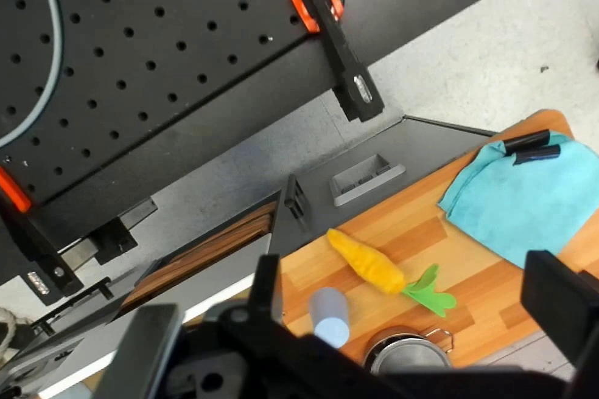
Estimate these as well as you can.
Test: the tapered orange-yellow plush carrot near x=367, y=260 width greater than 0.7 inches?
Answer: Yes
